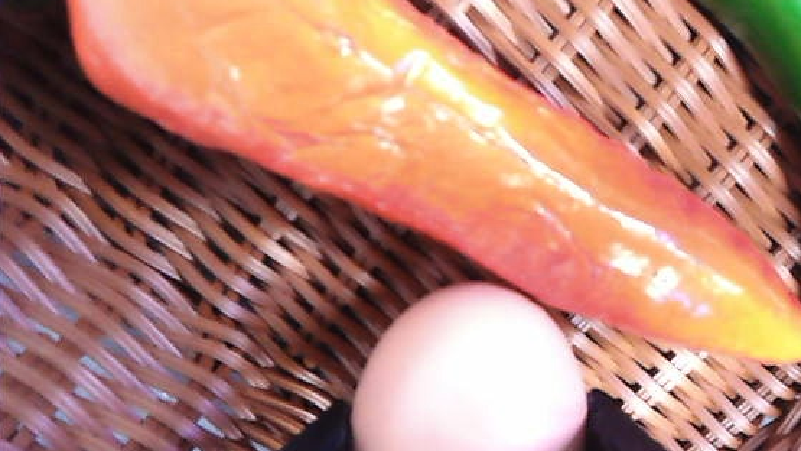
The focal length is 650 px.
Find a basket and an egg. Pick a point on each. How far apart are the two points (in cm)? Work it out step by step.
Basket: pixel (194, 301), depth ≈ 13.9 cm
Egg: pixel (469, 405), depth ≈ 9.4 cm
Difference across the image ≈ 6.0 cm
Depth difference = 13.9 − 9.4 = 4.5 cm
Straight-line distance = √(difference across the image² + depth difference²) = √(6.0² + 4.5²) = 7.5 cm
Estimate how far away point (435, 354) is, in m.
0.098
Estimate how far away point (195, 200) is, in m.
0.133
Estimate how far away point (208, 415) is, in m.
0.129
